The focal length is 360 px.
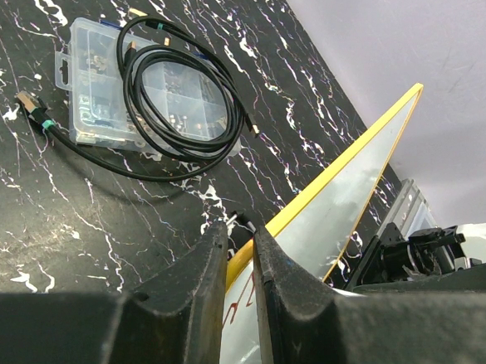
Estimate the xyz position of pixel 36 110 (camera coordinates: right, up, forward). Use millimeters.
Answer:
(-199, 70, 345)

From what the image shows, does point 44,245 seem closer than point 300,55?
Yes

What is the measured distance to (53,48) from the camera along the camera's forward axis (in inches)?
15.61

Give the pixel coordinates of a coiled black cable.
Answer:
(148, 91)

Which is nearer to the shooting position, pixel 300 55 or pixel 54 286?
pixel 54 286

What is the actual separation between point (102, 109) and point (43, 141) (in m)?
0.065

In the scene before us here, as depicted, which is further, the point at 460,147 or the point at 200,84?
the point at 460,147

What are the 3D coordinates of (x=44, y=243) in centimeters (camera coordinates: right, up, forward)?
(-17.7, -5.5, 32.0)

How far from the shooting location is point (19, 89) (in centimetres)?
35.6

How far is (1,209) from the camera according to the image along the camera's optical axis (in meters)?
0.308

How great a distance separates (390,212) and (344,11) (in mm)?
443

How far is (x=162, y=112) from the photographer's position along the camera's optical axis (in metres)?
0.406

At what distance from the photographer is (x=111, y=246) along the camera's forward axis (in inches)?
14.05

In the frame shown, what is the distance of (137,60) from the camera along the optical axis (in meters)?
0.398

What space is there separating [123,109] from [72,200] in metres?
0.106

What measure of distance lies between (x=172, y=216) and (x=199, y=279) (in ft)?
1.098

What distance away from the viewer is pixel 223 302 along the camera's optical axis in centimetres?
11.6

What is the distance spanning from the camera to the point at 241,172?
20.07 inches
